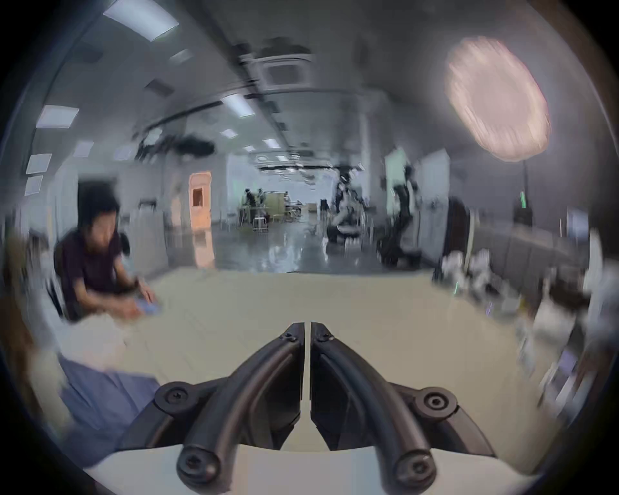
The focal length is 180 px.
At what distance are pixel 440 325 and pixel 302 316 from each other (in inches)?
20.91

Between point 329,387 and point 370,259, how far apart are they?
3.336 m

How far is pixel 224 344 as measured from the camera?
41.9cm

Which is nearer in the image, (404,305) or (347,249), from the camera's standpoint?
(404,305)

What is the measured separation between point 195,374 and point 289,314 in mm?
369

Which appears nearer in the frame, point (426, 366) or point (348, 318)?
point (426, 366)

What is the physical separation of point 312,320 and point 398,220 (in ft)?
8.137

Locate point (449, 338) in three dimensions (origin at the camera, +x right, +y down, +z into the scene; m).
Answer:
(0.489, 0.316, 0.464)

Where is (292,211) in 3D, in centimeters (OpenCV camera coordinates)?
(-60.8, -130.7, 639.2)

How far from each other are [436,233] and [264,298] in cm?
290.5

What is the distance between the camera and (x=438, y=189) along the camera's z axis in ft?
7.861

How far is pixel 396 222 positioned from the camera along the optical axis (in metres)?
2.590

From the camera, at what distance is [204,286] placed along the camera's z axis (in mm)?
725

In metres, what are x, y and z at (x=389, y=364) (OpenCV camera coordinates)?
(0.212, 0.310, 0.392)

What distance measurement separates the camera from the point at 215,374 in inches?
12.32

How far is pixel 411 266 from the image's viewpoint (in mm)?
2496

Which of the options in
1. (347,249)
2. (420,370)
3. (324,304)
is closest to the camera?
(420,370)

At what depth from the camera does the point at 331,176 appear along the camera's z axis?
20.384ft

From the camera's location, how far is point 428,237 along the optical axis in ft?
9.051

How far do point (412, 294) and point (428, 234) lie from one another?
2544mm

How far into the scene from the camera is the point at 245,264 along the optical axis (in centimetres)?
251.8

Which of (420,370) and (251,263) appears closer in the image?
(420,370)

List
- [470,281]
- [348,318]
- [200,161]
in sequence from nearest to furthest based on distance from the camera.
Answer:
[348,318] < [470,281] < [200,161]
